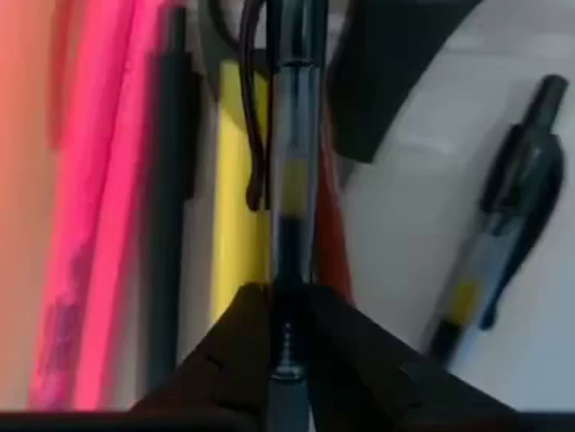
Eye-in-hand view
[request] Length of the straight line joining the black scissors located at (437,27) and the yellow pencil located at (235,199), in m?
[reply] 0.055 m
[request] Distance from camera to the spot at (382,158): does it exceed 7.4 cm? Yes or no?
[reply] Yes
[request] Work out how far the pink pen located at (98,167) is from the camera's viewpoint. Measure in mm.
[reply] 114 mm
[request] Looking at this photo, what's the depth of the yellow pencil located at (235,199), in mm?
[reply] 102 mm
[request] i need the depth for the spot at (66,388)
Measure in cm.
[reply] 12.3 cm
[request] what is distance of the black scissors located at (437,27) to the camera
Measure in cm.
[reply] 10.9 cm
